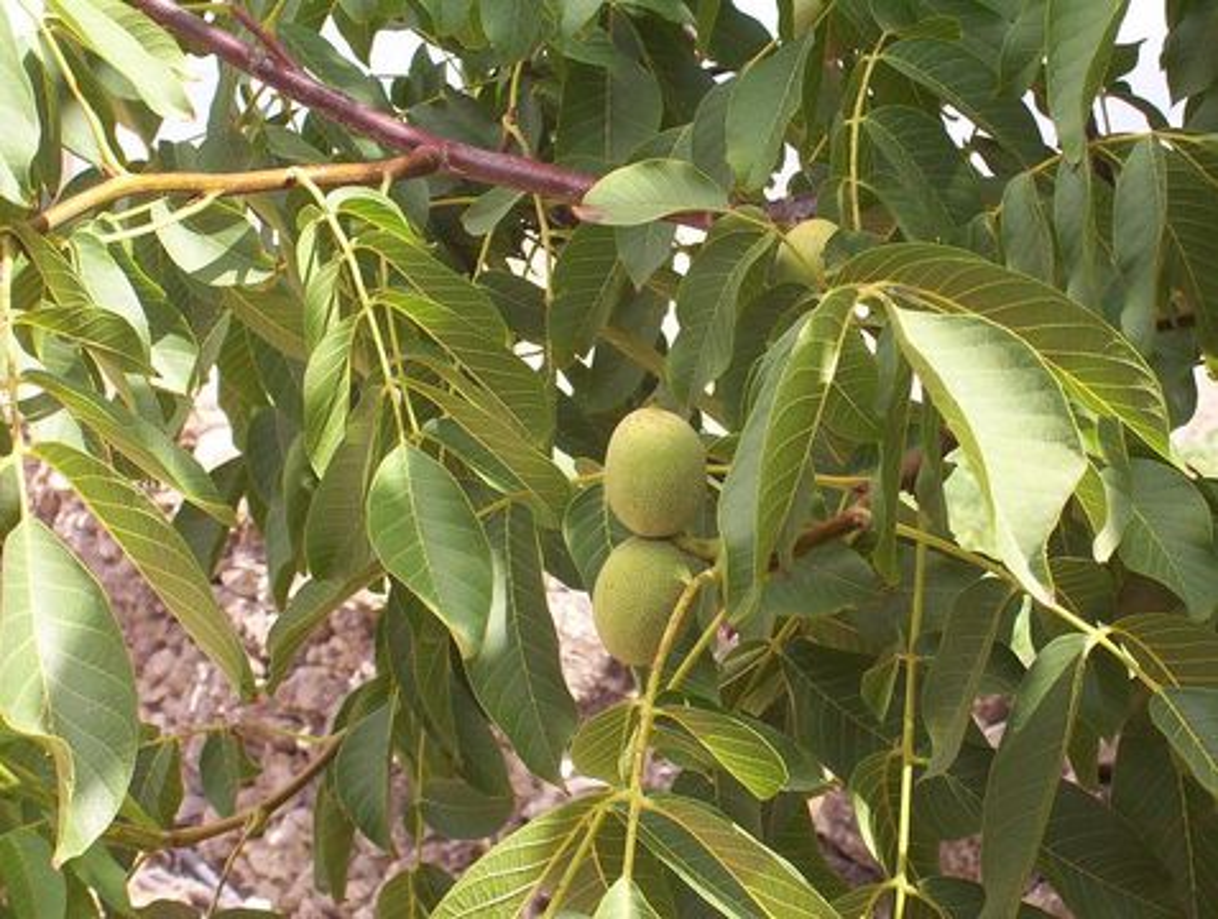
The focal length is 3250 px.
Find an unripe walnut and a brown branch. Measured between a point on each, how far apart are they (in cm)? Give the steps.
Unripe walnut: at (654, 473), depth: about 125.0 cm
Brown branch: at (236, 185), depth: about 128.7 cm
Gap in the image plane: about 20.1 cm
Depth gap = 128.7 - 125.0 = 3.7 cm
Straight-line distance = sqrt(gap in the image plane^2 + depth gap^2) = sqrt(20.1^2 + 3.7^2) = 20.4 cm
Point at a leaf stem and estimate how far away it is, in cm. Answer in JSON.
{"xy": [652, 713], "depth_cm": 114.2}
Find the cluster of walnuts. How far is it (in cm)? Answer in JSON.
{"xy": [652, 522], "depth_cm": 125.4}
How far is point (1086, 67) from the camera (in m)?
1.153
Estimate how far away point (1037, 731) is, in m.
1.231
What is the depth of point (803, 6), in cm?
144.2
